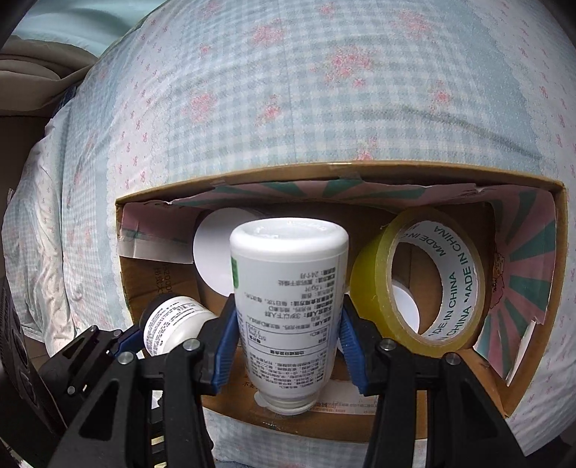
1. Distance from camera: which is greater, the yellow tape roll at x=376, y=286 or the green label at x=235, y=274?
the yellow tape roll
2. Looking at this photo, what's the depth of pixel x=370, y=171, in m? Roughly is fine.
roughly 0.09 meters
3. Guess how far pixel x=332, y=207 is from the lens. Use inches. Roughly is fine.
roughly 7 inches
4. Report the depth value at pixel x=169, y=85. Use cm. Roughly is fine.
roughly 25 centimeters
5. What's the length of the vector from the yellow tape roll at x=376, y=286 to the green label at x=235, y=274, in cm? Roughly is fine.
roughly 8 centimeters
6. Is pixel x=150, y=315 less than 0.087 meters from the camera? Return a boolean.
false
